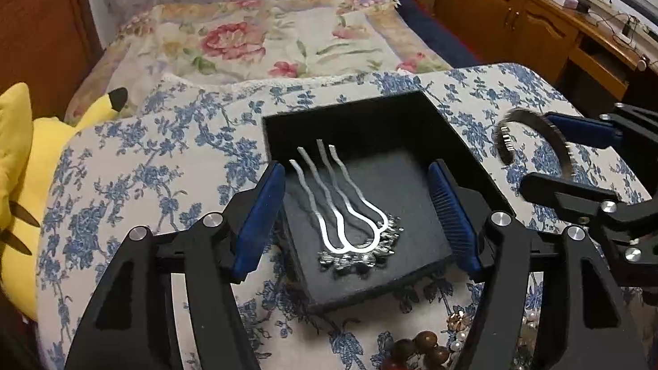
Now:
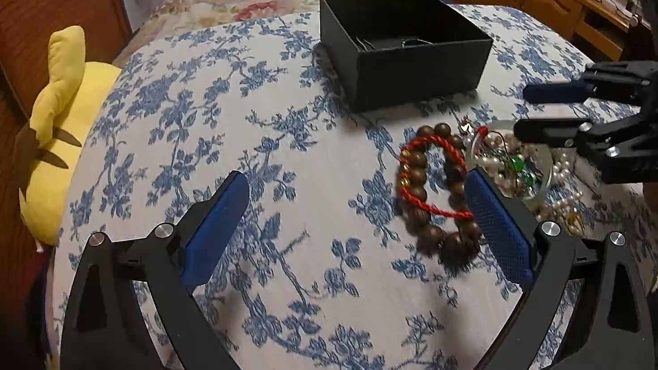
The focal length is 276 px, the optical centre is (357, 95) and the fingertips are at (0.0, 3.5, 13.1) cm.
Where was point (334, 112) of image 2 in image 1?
[289, 311]
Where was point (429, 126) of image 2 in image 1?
[409, 340]
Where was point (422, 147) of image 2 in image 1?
[400, 358]
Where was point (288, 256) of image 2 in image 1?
out of view
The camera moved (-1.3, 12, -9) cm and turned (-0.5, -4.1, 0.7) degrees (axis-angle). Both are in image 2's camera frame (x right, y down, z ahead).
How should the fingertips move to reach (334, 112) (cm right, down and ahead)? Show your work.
Match in image 1: (289, 311)
Lens distortion: too large to triangulate
Estimated depth ≈ 22.3 cm
Right of the camera = (x - centre x) * depth / focal length = (334 - 357) * 22.3 / 276 = -1.9 cm
Down from the camera = (y - centre y) * depth / focal length = (112 - 95) * 22.3 / 276 = 1.4 cm
From the fingertips = (right, down, depth) - fingertips = (-1.9, 1.4, 22.3) - (0.0, 3.5, 13.1) = (-1.9, -2.1, 9.2) cm
Between the fingers? no
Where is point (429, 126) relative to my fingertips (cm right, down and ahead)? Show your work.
Match in image 1: (409, 340)
Lens distortion: too large to triangulate
Estimated depth ≈ 19.8 cm
Right of the camera ≈ 5.3 cm
Down from the camera ≈ 2.3 cm
From the fingertips = (right, down, depth) - fingertips = (5.3, 2.3, 19.8) - (0.0, 3.5, 13.1) = (5.3, -1.2, 6.7) cm
Between the fingers? no
